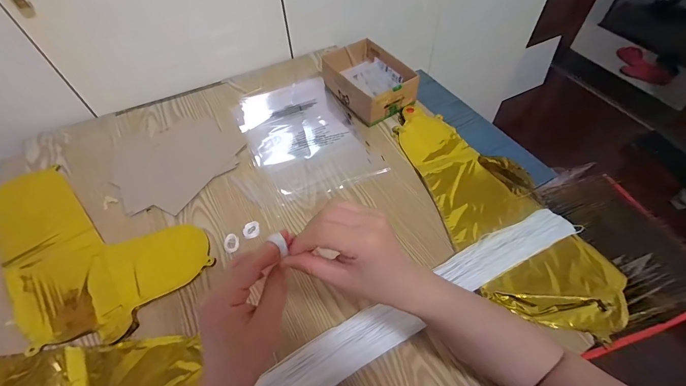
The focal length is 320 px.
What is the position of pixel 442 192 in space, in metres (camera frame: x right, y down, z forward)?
(0.169, 0.000, 0.537)

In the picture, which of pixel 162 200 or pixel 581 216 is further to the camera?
pixel 581 216

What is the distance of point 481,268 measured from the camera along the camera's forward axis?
451 millimetres

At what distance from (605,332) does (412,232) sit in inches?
10.78

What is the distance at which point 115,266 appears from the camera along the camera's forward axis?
47.8cm

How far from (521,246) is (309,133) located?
42.3 cm

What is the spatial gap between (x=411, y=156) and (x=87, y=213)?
577 mm

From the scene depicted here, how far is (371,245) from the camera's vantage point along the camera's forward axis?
23.6cm

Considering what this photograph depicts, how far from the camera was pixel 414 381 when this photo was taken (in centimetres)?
38.1

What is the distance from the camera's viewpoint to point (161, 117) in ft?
2.228

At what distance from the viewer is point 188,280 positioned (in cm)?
46.2

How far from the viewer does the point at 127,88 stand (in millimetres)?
667

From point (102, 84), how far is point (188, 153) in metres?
0.238

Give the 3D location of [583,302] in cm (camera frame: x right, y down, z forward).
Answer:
(32.8, 15.0, 43.1)

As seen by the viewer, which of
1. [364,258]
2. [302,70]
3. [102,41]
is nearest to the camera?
[364,258]

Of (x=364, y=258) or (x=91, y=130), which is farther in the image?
(x=91, y=130)

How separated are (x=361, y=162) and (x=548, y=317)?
0.371 metres

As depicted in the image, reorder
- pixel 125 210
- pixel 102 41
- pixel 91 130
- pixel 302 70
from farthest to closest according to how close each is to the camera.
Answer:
pixel 302 70, pixel 91 130, pixel 102 41, pixel 125 210

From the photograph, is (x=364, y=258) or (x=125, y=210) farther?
(x=125, y=210)

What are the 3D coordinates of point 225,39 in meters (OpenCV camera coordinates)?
(-0.263, -0.345, 0.709)

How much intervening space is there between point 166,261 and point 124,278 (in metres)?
0.059

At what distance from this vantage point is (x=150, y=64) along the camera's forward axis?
26.10 inches

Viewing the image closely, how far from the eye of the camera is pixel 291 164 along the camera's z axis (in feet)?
1.935
